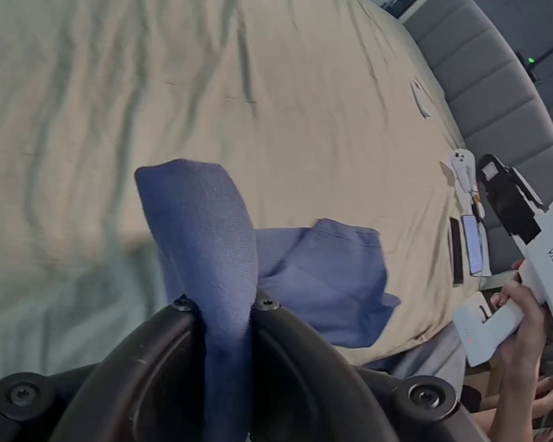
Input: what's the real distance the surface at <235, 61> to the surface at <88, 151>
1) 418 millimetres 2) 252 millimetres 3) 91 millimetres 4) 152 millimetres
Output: 2
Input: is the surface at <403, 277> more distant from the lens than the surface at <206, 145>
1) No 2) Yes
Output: 2
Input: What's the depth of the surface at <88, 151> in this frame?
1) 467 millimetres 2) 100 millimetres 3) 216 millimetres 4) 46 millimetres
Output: 3
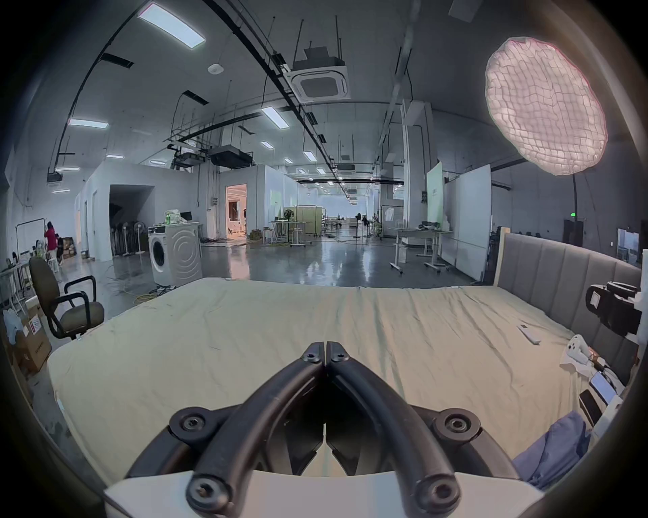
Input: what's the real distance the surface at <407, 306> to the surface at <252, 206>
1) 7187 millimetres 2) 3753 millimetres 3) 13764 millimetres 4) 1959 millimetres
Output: 1
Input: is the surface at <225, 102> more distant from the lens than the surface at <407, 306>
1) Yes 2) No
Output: 1
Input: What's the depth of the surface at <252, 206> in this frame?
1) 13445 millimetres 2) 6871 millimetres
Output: 2
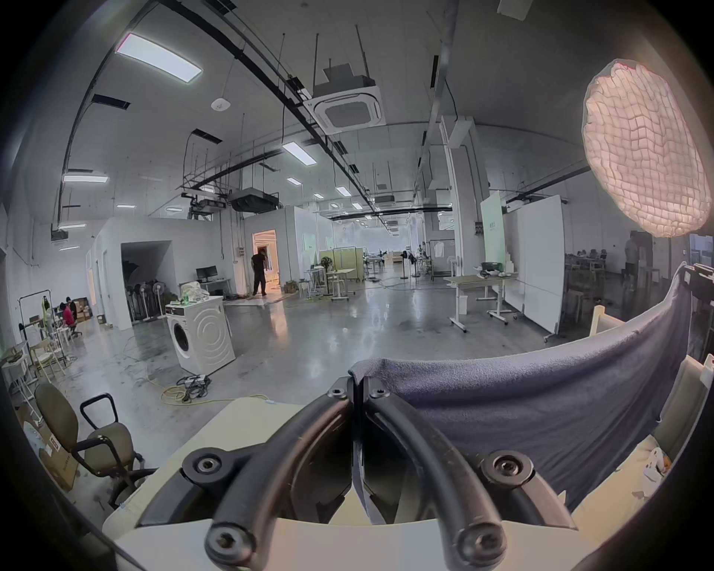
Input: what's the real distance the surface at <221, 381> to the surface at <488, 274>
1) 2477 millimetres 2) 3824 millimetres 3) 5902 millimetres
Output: 2
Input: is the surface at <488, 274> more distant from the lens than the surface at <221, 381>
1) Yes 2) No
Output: 1
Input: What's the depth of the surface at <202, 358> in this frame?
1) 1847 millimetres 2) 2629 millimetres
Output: 1
